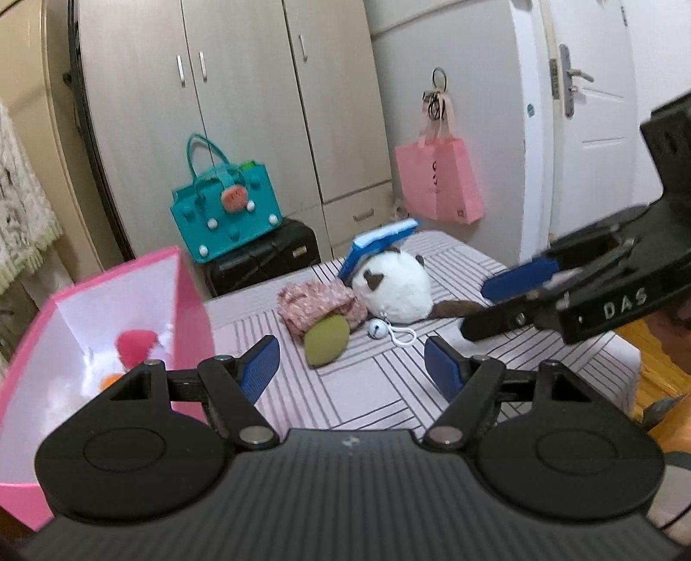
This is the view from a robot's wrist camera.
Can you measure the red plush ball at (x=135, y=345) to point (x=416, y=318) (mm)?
322
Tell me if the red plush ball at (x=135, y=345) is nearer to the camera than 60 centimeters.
Yep.
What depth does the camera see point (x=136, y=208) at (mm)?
851
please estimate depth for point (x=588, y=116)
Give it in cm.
76.4
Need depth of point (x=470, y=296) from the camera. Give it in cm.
36.7
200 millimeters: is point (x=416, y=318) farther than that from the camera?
Yep.
